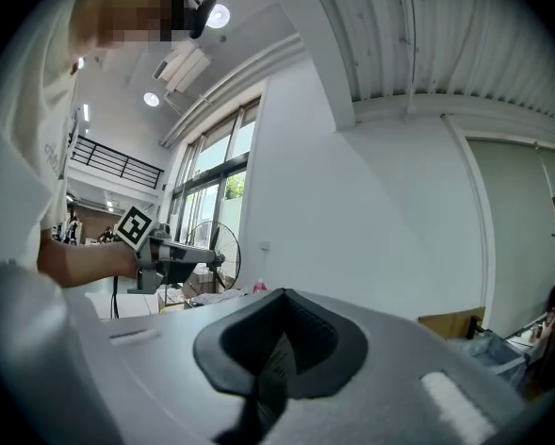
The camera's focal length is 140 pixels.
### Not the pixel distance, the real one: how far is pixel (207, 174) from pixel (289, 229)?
2.318 meters

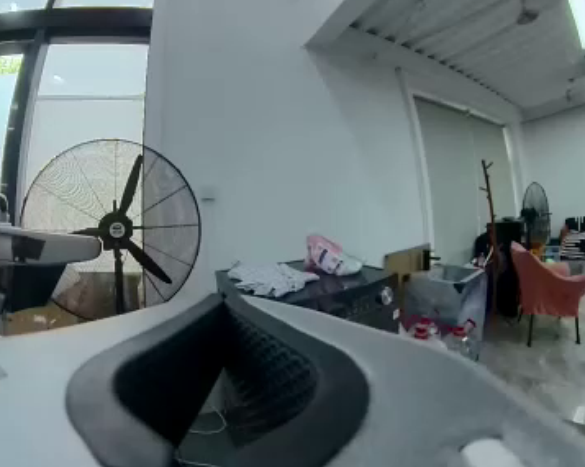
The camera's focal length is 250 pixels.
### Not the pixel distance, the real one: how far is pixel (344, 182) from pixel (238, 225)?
0.832 meters

